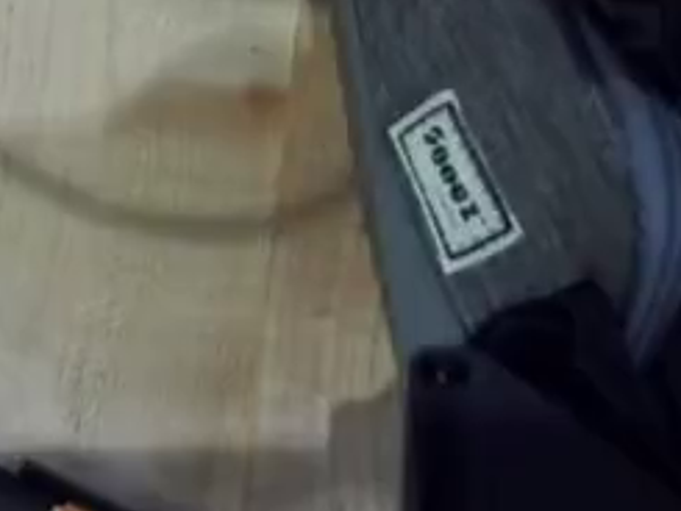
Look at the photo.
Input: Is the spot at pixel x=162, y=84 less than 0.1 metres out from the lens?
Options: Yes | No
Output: No
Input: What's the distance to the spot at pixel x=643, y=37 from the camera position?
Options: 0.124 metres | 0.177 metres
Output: 0.177 metres
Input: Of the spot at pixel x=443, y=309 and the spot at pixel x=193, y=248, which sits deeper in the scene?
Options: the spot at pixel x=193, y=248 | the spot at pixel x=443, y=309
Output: the spot at pixel x=193, y=248
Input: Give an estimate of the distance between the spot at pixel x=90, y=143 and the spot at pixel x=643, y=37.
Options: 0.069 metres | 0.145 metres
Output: 0.145 metres
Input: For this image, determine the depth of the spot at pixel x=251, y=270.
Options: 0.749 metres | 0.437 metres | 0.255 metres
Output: 0.255 metres
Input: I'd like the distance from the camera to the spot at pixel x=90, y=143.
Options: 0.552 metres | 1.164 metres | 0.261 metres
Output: 0.261 metres
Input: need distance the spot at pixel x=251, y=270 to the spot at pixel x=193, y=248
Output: 0.016 metres
